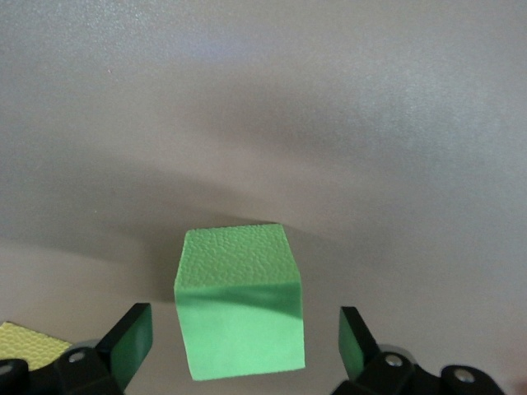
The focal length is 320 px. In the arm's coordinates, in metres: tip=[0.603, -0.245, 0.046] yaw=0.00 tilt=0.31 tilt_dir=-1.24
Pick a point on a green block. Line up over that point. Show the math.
Green block: at (239, 288)
Going straight down, the gripper lands at: (246, 321)
Offset right in the image ≈ -0.003 m
Offset up in the image ≈ 0.027 m
Image right, in the arm's axes = (cos(yaw), sin(yaw)) = (cos(0.00), sin(0.00)) = (1.000, 0.000)
Image up, in the arm's axes = (-sin(yaw), cos(yaw)) = (0.000, 1.000)
Move = offset right × image right + offset up × image up = -0.003 × (1.000, 0.000) + 0.027 × (0.000, 1.000) = (-0.003, 0.027) m
New position = tip + move = (0.603, -0.245) + (-0.003, 0.027) = (0.600, -0.218) m
Distance to move = √((-0.003)² + 0.027²) = 0.027 m
Lined up before the move (within 0.02 m)? 0.027 ≥ 0.02, so no
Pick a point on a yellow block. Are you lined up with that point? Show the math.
Yellow block: at (22, 343)
Going straight down, the gripper lands at: (246, 321)
Offset right in the image ≈ -0.145 m
Offset up in the image ≈ -0.042 m
Image right, in the arm's axes = (cos(yaw), sin(yaw)) = (cos(0.00), sin(0.00)) = (1.000, 0.000)
Image up, in the arm's axes = (-sin(yaw), cos(yaw)) = (0.000, 1.000)
Move = offset right × image right + offset up × image up = -0.145 × (1.000, 0.000) + (-0.042) × (0.000, 1.000) = (-0.145, -0.042) m
New position = tip + move = (0.603, -0.245) + (-0.145, -0.042) = (0.458, -0.287) m
Distance to move = √((-0.145)² + (-0.042)²) = 0.151 m
Lined up (within 0.02 m)? 0.151 ≥ 0.02, so no
